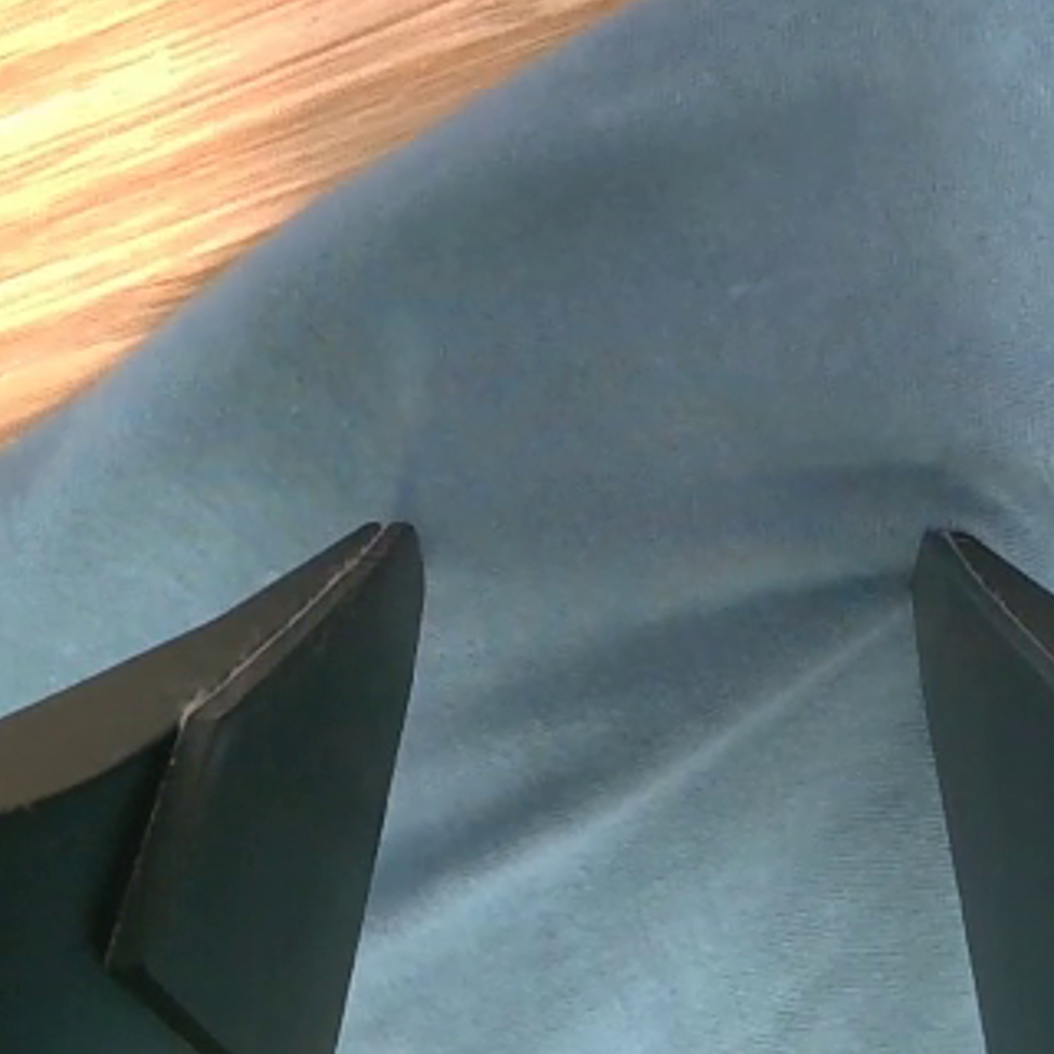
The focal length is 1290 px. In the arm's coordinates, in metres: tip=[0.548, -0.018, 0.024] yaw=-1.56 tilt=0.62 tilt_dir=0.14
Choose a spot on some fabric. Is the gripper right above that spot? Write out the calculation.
Fabric: at (1039, 198)
Spot straight below the gripper: (663, 535)
Error right in the picture: about 0.041 m
Error up in the picture: about 0.042 m
Picture right, in the arm's axes = (cos(yaw), sin(yaw)) = (cos(-1.56), sin(-1.56)) = (0.011, -1.000)
Picture up, in the arm's axes = (-sin(yaw), cos(yaw)) = (1.000, 0.011)
Move = error right * picture right + error up * picture up = 0.041 * (0.011, -1.000) + 0.042 * (1.000, 0.011) = (0.042, -0.041) m
Goal = tip + move = (0.548, -0.018) + (0.042, -0.041) = (0.590, -0.059) m
Length of the move = sqrt(0.042^2 + (-0.041)^2) = 0.059 m
Lined up (within 0.02 m)? 0.059 >= 0.02, so no
